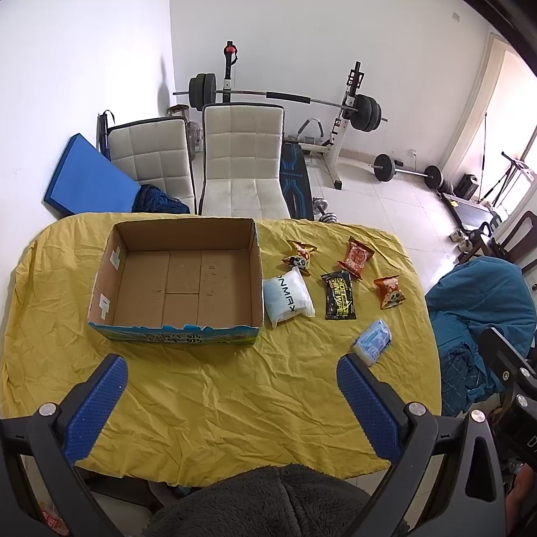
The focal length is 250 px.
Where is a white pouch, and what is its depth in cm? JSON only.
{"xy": [288, 296], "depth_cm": 54.3}
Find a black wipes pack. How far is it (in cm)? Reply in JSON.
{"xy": [340, 295], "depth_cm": 58.9}
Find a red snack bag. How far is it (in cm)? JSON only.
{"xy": [357, 257], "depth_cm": 63.2}
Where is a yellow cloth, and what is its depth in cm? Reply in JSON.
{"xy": [214, 393], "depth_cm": 47.9}
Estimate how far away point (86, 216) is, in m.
0.72
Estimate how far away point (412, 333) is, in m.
0.53
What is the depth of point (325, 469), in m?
0.40
